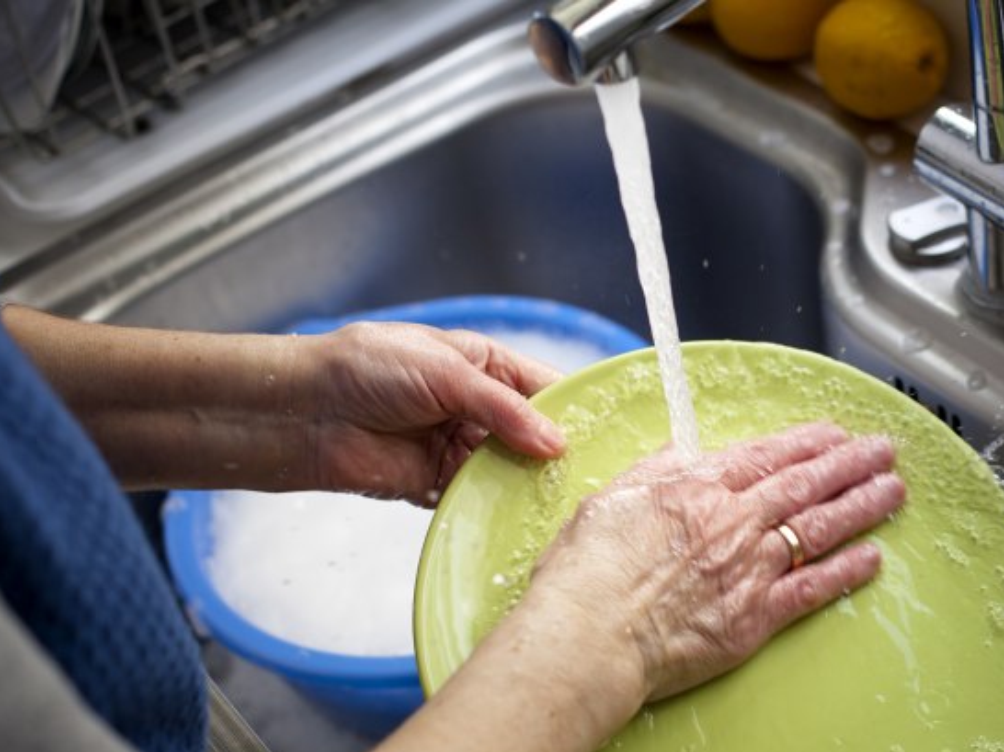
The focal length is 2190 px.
- If I'm looking through this camera, how far away is the blue plastic bowl?
- About 102.4 cm.
